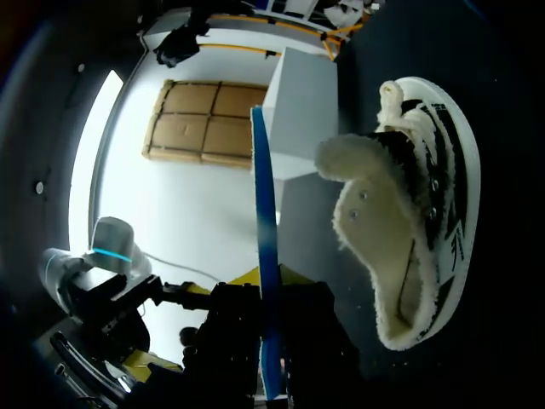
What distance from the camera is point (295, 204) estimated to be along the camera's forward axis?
0.56 m

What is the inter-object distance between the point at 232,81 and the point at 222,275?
6.098 ft

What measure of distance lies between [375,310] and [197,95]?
1811 millimetres

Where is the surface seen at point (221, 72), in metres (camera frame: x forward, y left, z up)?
(1.463, 0.523, 1.348)

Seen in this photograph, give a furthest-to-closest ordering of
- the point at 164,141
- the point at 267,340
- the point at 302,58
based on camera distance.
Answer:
the point at 164,141, the point at 302,58, the point at 267,340

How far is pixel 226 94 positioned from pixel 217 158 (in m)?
0.62

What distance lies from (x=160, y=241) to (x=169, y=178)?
0.57m

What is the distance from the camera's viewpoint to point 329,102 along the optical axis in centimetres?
34.1

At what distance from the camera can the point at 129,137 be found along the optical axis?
130.6cm

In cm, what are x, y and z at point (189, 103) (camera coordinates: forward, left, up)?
(133.1, 74.7, 89.0)

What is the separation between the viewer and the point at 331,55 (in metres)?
1.37

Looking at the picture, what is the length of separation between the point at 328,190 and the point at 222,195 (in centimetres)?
124.7

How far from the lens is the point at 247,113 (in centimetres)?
140.2

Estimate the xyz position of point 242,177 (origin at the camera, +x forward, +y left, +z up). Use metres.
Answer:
(1.514, 0.256, 0.209)

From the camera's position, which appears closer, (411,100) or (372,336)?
(411,100)

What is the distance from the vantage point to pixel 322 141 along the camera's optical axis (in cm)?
34.2

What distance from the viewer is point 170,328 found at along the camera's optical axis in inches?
52.27

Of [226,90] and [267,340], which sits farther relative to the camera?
[226,90]

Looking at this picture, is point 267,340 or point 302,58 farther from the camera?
point 302,58

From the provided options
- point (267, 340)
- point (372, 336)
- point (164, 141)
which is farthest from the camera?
point (164, 141)

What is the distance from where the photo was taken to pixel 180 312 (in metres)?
1.36

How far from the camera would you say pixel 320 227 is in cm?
37.7

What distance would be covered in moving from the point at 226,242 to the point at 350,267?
137.2 cm
